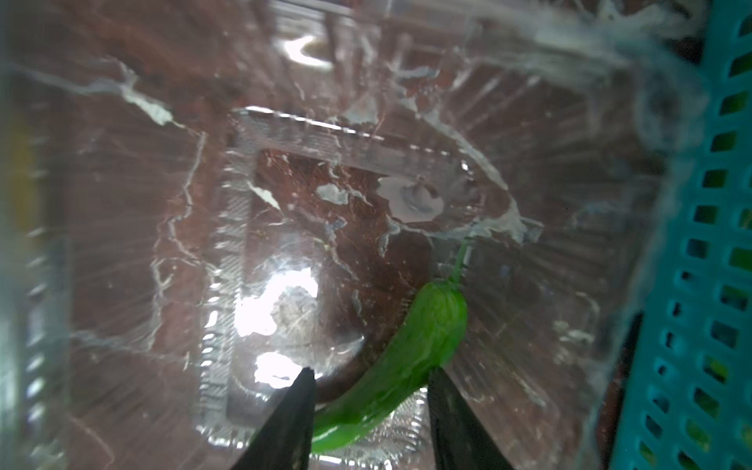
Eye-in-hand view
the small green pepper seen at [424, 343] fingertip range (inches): 0.9
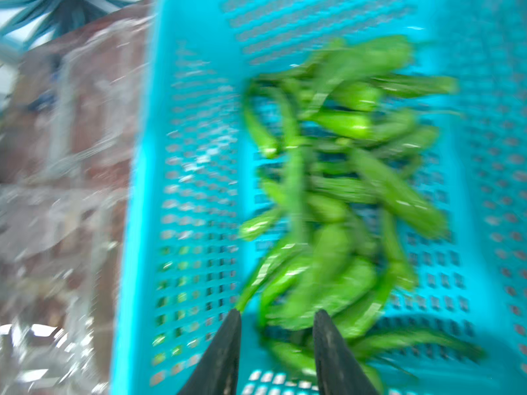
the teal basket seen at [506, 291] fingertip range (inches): 6.4
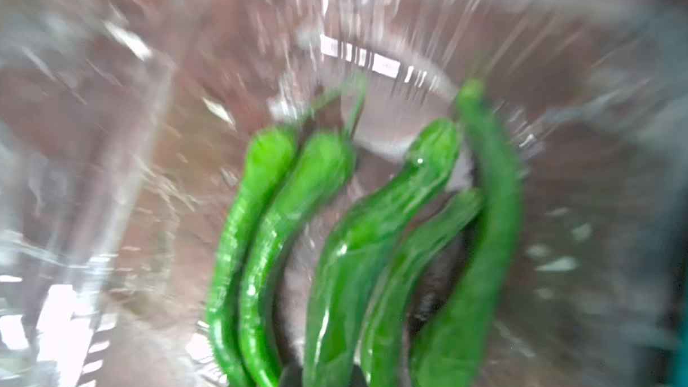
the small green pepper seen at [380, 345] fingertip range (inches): 1.5
